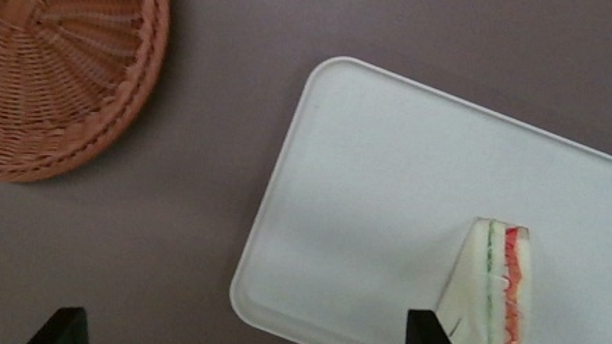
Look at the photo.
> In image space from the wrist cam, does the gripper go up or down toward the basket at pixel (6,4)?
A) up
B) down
A) up
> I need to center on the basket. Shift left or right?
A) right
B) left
B) left
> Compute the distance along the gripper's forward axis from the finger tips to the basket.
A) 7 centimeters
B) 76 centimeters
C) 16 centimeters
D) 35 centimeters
D) 35 centimeters
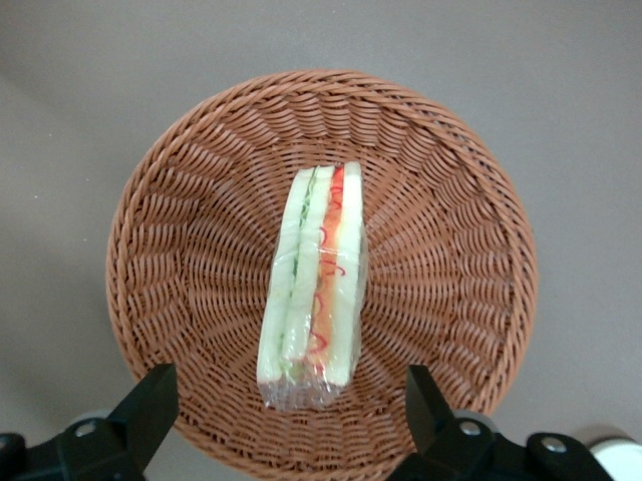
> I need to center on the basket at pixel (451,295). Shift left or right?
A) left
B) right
B) right
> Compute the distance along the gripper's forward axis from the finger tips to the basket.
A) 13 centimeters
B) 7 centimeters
A) 13 centimeters
